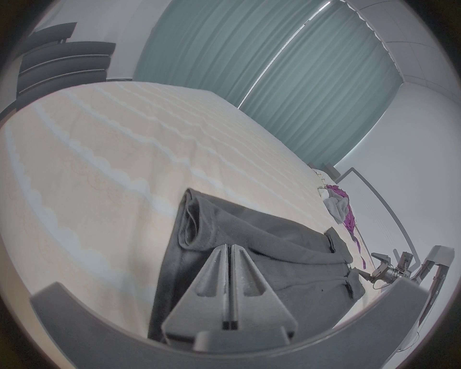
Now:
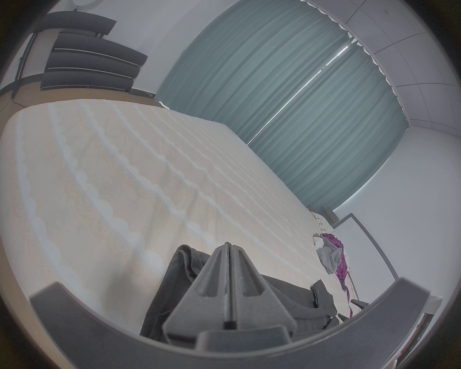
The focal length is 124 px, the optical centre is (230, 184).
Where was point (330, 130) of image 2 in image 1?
[322, 84]
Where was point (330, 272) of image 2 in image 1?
[339, 222]
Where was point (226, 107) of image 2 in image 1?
[209, 74]
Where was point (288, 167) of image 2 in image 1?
[283, 126]
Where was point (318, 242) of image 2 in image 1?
[323, 194]
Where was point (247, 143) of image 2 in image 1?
[238, 107]
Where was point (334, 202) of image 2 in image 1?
[334, 157]
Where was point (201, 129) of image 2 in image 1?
[187, 95]
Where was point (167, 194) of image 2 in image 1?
[165, 145]
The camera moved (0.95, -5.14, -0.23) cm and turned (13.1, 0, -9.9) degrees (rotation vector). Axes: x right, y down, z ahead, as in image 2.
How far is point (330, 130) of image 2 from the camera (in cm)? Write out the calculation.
Same point in image 1: (322, 84)
Lens distortion: too large to triangulate
Estimated depth ≈ 129.1 cm
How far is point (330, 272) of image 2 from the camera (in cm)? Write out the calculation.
Same point in image 1: (339, 222)
Lens distortion: too large to triangulate
Estimated depth ≈ 45.6 cm
